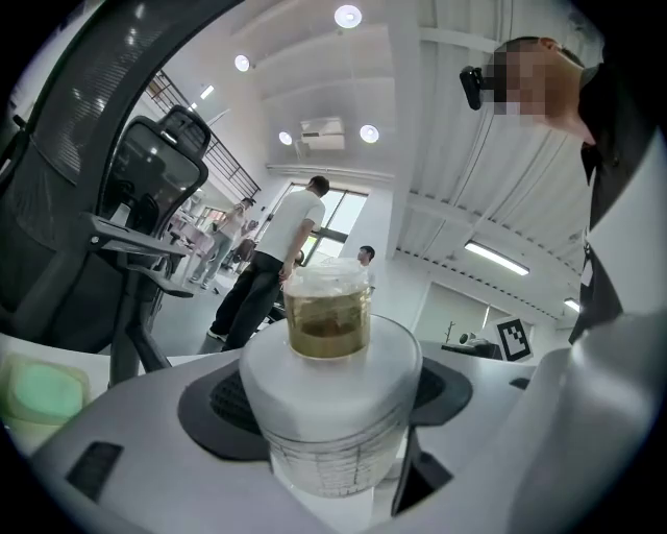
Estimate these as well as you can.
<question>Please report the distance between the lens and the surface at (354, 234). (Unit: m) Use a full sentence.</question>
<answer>From the lens, the surface at (354, 234) is about 4.05 m away.</answer>
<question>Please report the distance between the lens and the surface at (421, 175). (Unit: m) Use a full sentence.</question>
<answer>From the lens, the surface at (421, 175) is about 1.62 m away.</answer>
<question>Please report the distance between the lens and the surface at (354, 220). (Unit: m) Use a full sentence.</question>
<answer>From the lens, the surface at (354, 220) is about 4.47 m away.</answer>
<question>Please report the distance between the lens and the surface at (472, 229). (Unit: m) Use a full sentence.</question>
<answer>From the lens, the surface at (472, 229) is about 1.64 m away.</answer>
